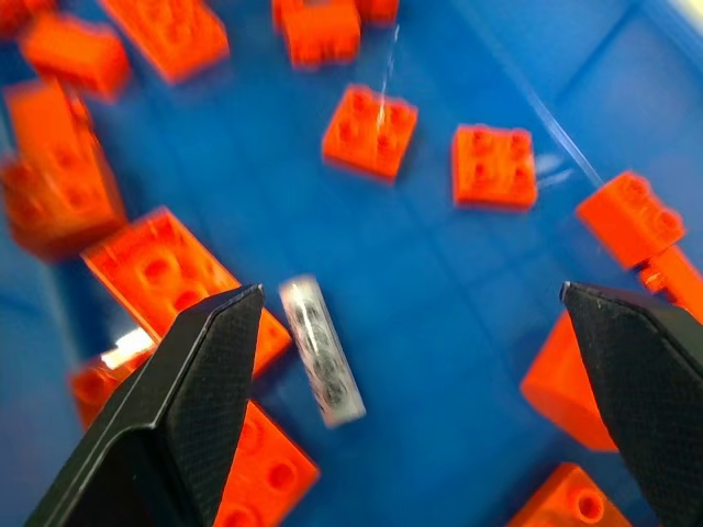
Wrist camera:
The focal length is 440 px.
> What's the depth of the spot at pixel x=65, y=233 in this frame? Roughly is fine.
The spot at pixel x=65, y=233 lies at roughly 136 mm from the camera.
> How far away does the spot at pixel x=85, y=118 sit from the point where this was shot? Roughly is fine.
Relative to the camera, the spot at pixel x=85, y=118 sits at a depth of 161 mm.
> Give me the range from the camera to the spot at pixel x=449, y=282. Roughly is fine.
The camera depth at the spot at pixel x=449, y=282 is 159 mm.
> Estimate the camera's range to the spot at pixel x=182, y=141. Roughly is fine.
By my estimate, the spot at pixel x=182, y=141 is 171 mm from the camera.
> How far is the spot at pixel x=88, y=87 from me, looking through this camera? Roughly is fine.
In this image, the depth of the spot at pixel x=88, y=87 is roughly 176 mm.
